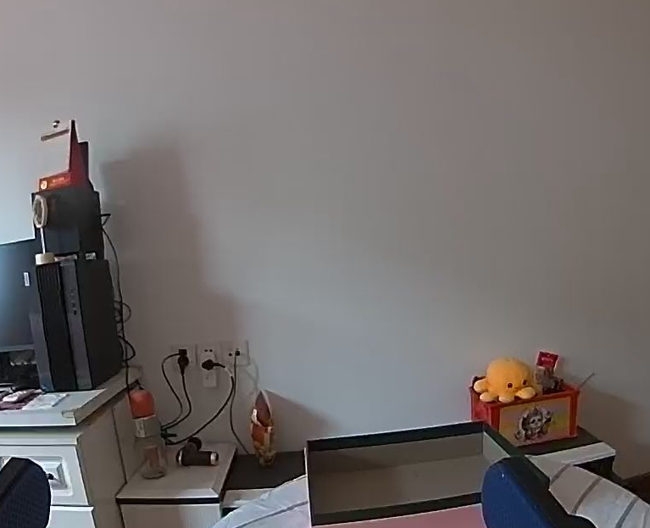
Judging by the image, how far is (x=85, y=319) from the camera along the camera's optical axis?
4.298 ft

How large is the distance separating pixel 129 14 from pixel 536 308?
1.762 m

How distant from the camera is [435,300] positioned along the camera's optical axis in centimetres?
166.9

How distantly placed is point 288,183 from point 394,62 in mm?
563

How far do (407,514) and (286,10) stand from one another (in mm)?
1654

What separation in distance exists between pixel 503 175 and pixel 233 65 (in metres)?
0.976

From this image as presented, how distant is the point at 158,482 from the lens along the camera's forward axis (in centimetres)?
132.6

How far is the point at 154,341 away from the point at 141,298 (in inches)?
5.87

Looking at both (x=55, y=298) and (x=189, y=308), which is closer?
(x=55, y=298)

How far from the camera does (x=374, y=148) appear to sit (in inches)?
65.88

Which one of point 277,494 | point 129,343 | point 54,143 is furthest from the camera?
point 129,343

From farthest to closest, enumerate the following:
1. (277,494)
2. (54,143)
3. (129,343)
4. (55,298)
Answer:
(129,343) → (54,143) → (55,298) → (277,494)

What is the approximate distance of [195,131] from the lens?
1649 millimetres

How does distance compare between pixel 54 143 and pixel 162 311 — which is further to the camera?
pixel 162 311

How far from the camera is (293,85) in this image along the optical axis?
166.8 cm

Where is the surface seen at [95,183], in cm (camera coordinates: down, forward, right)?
(-28.4, 162.9, -76.5)

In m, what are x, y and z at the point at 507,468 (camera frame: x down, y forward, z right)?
(0.041, 0.098, 0.039)

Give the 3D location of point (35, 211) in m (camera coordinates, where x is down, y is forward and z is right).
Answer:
(-0.164, 1.314, -0.812)

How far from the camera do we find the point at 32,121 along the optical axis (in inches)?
64.03

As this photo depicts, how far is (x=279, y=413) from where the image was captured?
1639mm

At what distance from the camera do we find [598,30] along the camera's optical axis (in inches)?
68.21

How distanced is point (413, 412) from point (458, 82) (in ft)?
3.685

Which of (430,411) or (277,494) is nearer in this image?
(277,494)
